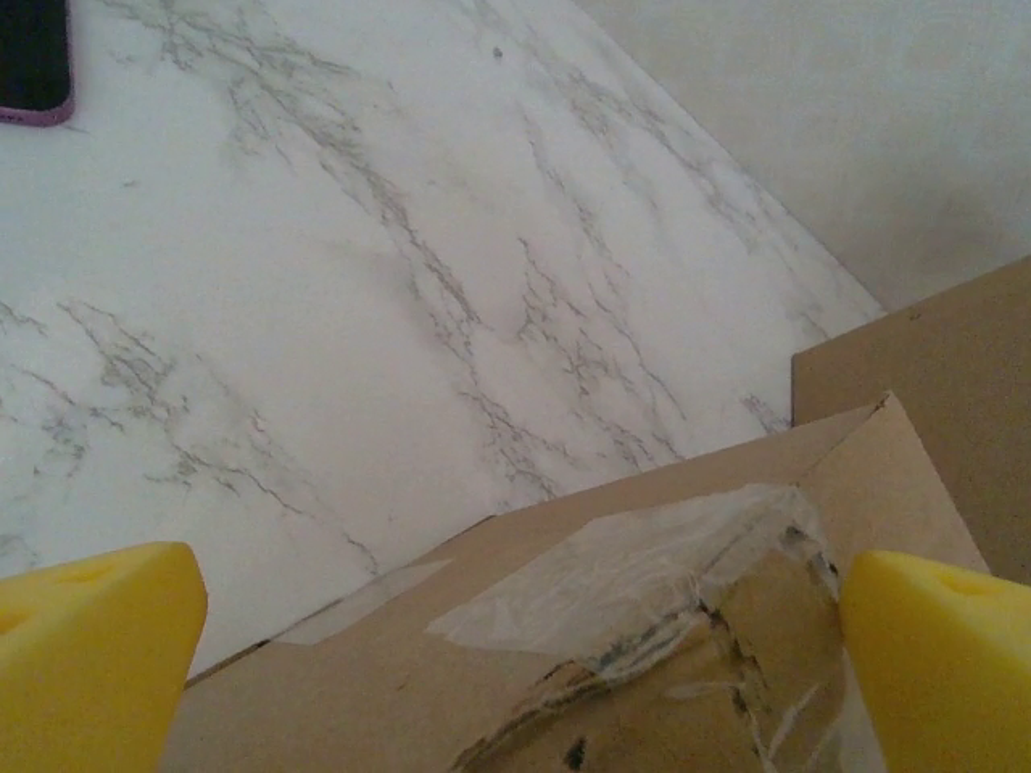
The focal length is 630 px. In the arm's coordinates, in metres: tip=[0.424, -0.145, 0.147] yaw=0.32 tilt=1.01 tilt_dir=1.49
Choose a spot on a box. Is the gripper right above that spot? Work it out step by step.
Box: pixel (380, 693)
Going straight down, the gripper lands at: (297, 604)
Gap right in the picture ≈ -0.011 m (as if seen from straight overhead; perspective puts the point's pixel right of the landing spot)
Gap up in the picture ≈ -0.017 m
Picture right, in the arm's axes = (cos(yaw), sin(yaw)) = (cos(0.32), sin(0.32)) = (0.949, 0.315)
Picture up, in the arm's axes = (-sin(yaw), cos(yaw)) = (-0.315, 0.949)
Move = gap right × picture right + gap up × picture up = -0.011 × (0.949, 0.315) + (-0.017) × (-0.315, 0.949) = (-0.005, -0.020) m
Target = tip + move = (0.424, -0.145) + (-0.005, -0.020) = (0.419, -0.165) m
Distance to move = √((-0.005)² + (-0.020)²) = 0.021 m
Lined up (within 0.02 m)? 0.021 ≥ 0.02, so no
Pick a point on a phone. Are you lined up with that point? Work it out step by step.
Phone: pixel (37, 97)
Going straight down, the gripper lands at: (297, 604)
Gap right in the picture ≈ -0.107 m
Gap up in the picture ≈ 0.153 m
Picture right, in the arm's axes = (cos(yaw), sin(yaw)) = (cos(0.32), sin(0.32)) = (0.949, 0.315)
Picture up, in the arm's axes = (-sin(yaw), cos(yaw)) = (-0.315, 0.949)
Move = gap right × picture right + gap up × picture up = -0.107 × (0.949, 0.315) + 0.153 × (-0.315, 0.949) = (-0.150, 0.111) m
Target = tip + move = (0.424, -0.145) + (-0.150, 0.111) = (0.274, -0.034) m
Distance to move = √((-0.150)² + 0.111²) = 0.187 m
Lined up (within 0.02 m)? 0.187 ≥ 0.02, so no
